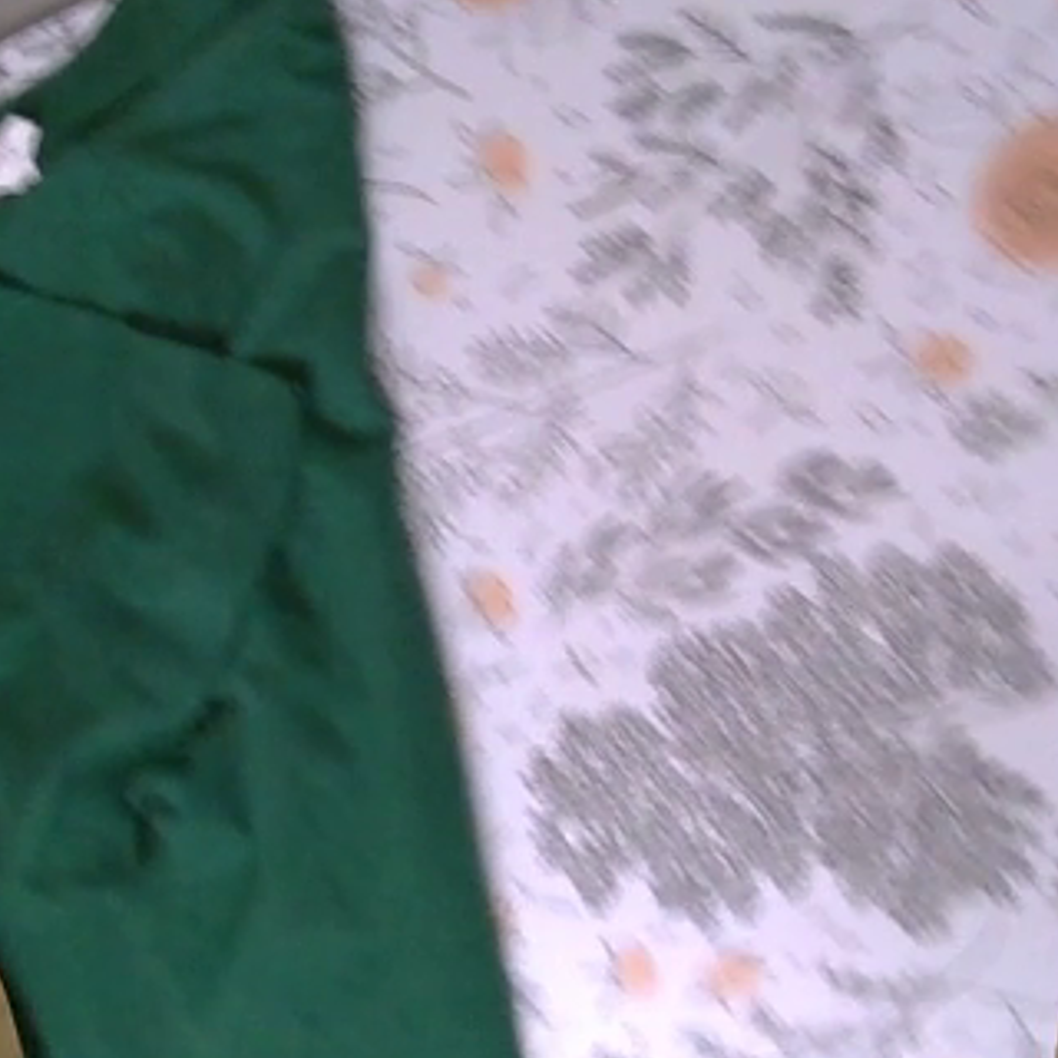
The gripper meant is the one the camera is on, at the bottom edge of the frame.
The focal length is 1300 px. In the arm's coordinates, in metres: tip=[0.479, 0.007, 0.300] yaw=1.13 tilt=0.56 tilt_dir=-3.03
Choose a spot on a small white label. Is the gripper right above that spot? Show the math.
Small white label: pixel (1, 143)
Spot straight below the gripper: (837, 680)
Error right in the picture ≈ -0.271 m
Error up in the picture ≈ 0.179 m
Picture right, in the arm's axes = (cos(yaw), sin(yaw)) = (cos(1.13), sin(1.13)) = (0.427, 0.904)
Picture up, in the arm's axes = (-sin(yaw), cos(yaw)) = (-0.904, 0.427)
Move = error right × picture right + error up × picture up = -0.271 × (0.427, 0.904) + 0.179 × (-0.904, 0.427) = (-0.278, -0.169) m
Goal = tip + move = (0.479, 0.007) + (-0.278, -0.169) = (0.201, -0.162) m
Distance to move = √((-0.278)² + (-0.169)²) = 0.325 m
Lined up (within 0.02 m)? 0.325 ≥ 0.02, so no
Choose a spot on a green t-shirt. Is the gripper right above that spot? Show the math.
Green t-shirt: pixel (87, 593)
Spot straight below the gripper: (837, 680)
Error right in the picture ≈ -0.237 m
Error up in the picture ≈ 0.026 m
Picture right, in the arm's axes = (cos(yaw), sin(yaw)) = (cos(1.13), sin(1.13)) = (0.427, 0.904)
Picture up, in the arm's axes = (-sin(yaw), cos(yaw)) = (-0.904, 0.427)
Move = error right × picture right + error up × picture up = -0.237 × (0.427, 0.904) + 0.026 × (-0.904, 0.427) = (-0.125, -0.203) m
Goal = tip + move = (0.479, 0.007) + (-0.125, -0.203) = (0.354, -0.196) m
Distance to move = √((-0.125)² + (-0.203)²) = 0.238 m
Lined up (within 0.02 m)? 0.238 ≥ 0.02, so no
